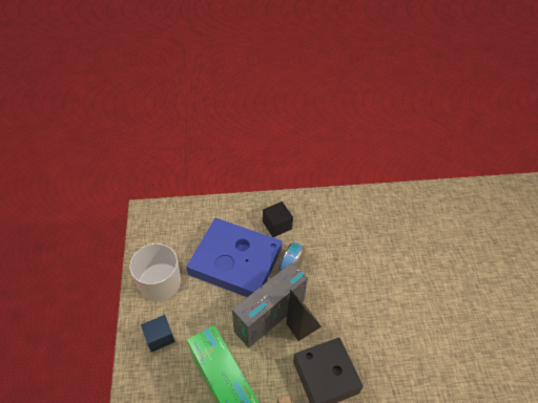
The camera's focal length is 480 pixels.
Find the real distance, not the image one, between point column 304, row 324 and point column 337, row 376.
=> About 0.12 m
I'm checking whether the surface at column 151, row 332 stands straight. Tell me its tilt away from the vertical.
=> About 90 deg
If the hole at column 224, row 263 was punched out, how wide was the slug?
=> About 0.05 m
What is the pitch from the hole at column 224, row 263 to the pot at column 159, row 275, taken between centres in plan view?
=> About 0.16 m
